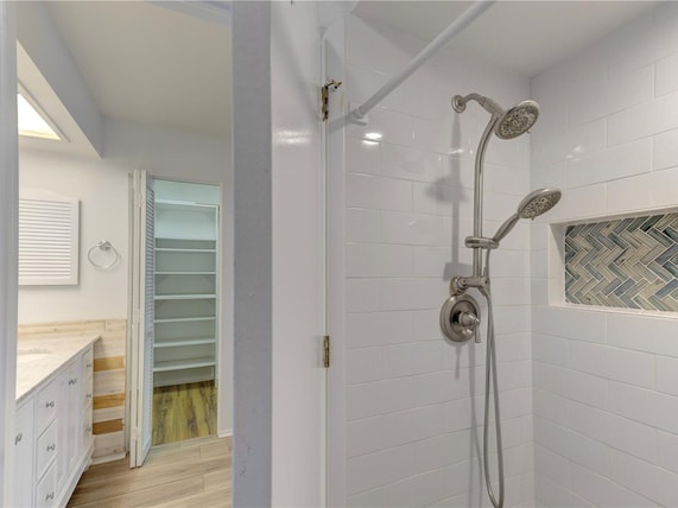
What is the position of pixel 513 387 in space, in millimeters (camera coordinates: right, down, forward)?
(737, 562, 1315)

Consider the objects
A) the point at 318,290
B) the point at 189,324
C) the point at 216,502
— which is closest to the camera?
the point at 318,290

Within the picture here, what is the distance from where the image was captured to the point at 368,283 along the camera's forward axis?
1072 millimetres

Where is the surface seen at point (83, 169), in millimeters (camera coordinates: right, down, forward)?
(-1814, -606, 2374)

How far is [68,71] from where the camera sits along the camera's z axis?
1.72 metres

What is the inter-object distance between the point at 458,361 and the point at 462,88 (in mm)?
1070

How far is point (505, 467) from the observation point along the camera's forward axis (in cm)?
128

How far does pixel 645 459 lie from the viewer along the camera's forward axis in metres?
1.02

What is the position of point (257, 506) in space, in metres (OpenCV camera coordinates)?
(-0.08, 0.26, 0.33)

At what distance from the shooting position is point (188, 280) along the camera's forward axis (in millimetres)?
3772

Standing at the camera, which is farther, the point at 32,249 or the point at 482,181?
the point at 32,249

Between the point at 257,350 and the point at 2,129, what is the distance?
964 mm

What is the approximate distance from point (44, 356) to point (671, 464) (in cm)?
284

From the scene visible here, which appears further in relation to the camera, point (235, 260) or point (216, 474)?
point (216, 474)

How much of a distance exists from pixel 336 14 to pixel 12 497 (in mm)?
2124

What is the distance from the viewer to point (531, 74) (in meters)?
1.38

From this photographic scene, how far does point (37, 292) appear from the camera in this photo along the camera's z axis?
2275 millimetres

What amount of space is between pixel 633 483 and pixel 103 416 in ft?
9.67

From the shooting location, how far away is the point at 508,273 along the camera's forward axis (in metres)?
1.33

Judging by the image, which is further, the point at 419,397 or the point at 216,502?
the point at 216,502

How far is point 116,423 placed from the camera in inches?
92.3

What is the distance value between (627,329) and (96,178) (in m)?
3.16

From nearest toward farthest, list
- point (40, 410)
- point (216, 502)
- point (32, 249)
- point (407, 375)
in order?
point (407, 375)
point (40, 410)
point (216, 502)
point (32, 249)
